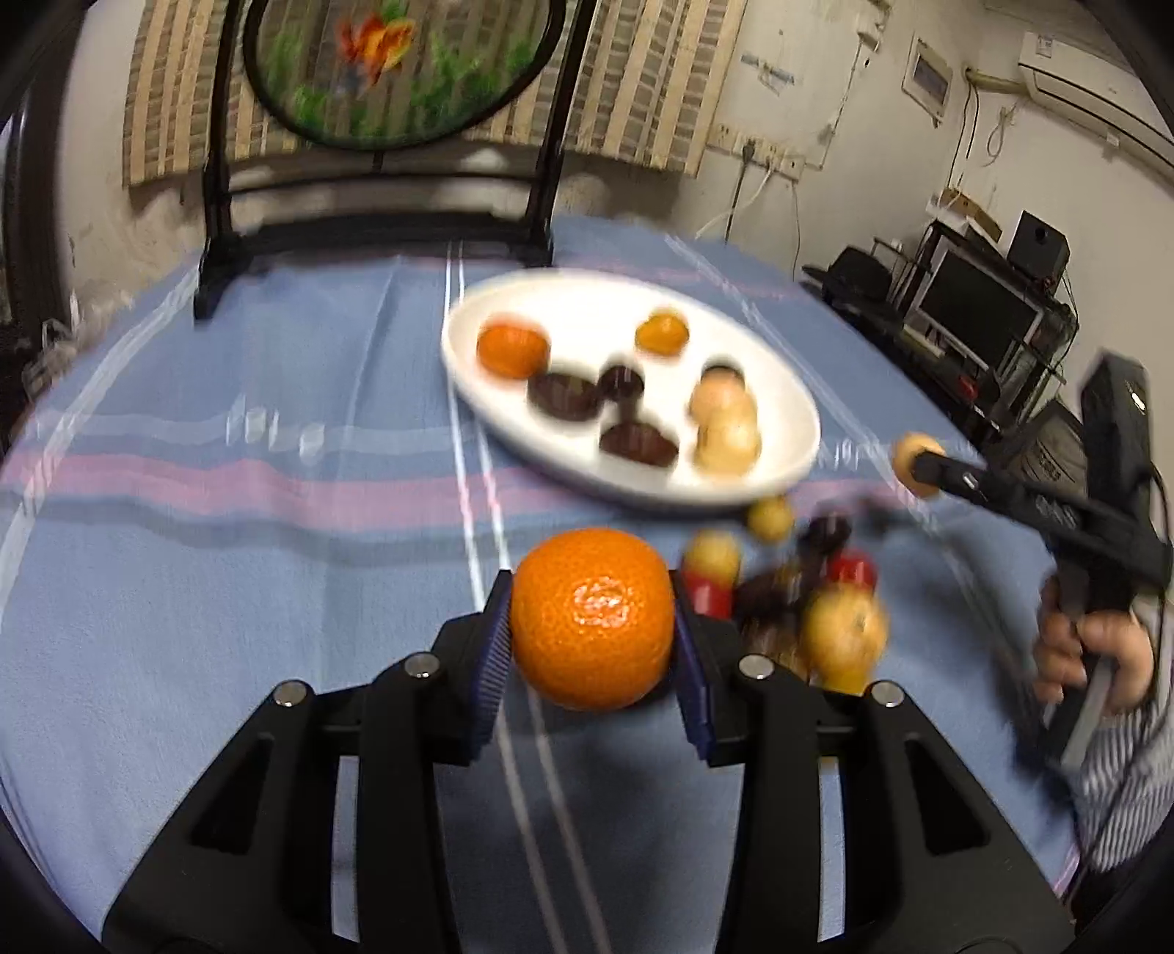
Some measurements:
Is it true that the red cherry tomato at (x=853, y=568) is anywhere but the left half of the image?
Yes.
Is there more horizontal room between the red cherry tomato at (x=853, y=568) and the right edge of the photo than between it and the left edge?
No.
